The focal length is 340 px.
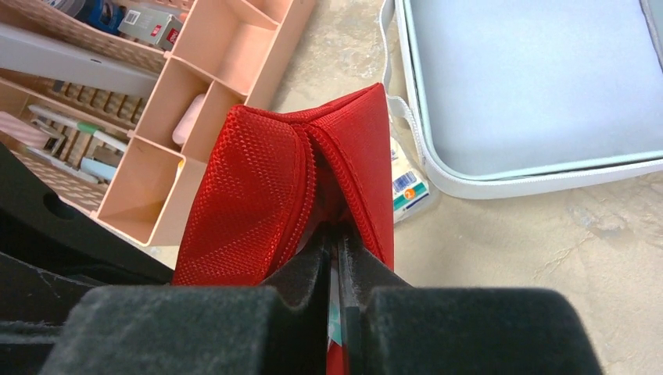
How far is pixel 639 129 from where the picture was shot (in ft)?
0.941

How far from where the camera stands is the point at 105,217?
0.306 m

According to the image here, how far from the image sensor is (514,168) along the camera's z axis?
0.305 meters

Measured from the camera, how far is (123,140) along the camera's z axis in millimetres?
383

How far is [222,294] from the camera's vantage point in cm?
3.4

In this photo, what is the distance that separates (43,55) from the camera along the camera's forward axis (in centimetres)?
23.6

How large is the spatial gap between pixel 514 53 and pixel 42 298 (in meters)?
0.372

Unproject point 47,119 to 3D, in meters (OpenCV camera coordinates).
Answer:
(-0.375, -0.095, 0.432)

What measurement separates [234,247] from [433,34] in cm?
32.4

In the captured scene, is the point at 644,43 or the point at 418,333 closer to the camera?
the point at 418,333

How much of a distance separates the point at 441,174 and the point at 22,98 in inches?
20.18

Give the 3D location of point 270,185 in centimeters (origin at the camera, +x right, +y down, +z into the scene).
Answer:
(-1.8, -0.2, 9.4)

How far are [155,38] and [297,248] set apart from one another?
311mm

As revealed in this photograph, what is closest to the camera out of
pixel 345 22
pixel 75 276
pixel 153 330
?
pixel 153 330

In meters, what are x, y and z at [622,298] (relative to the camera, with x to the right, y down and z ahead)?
(0.237, 0.087, 0.280)

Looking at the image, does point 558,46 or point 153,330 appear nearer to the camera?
point 153,330

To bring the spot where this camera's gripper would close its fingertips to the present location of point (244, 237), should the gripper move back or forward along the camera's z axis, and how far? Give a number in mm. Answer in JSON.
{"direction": "back", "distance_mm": 53}

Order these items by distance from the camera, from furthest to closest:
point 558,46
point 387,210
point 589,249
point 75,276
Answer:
point 558,46 → point 589,249 → point 387,210 → point 75,276

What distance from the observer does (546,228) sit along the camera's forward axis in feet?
0.982

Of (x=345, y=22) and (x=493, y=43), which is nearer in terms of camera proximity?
(x=493, y=43)

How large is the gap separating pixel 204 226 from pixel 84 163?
1.277 feet

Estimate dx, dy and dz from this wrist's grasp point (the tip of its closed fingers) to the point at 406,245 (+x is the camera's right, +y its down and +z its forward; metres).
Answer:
(0.067, 0.035, 0.174)

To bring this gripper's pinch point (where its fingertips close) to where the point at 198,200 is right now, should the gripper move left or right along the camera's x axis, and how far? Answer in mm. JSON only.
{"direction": "left", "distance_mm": 36}

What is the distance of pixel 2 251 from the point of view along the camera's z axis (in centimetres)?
7.7

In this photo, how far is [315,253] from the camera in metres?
0.103

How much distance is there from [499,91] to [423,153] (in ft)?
0.419

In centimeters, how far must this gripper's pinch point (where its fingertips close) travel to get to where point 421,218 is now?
19.3
